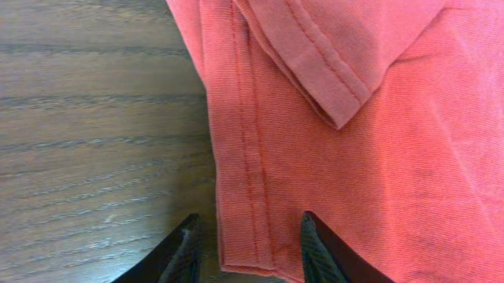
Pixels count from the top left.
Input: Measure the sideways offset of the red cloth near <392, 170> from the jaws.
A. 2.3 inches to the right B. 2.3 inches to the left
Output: A
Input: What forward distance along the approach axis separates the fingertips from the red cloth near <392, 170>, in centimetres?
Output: 1.7 centimetres
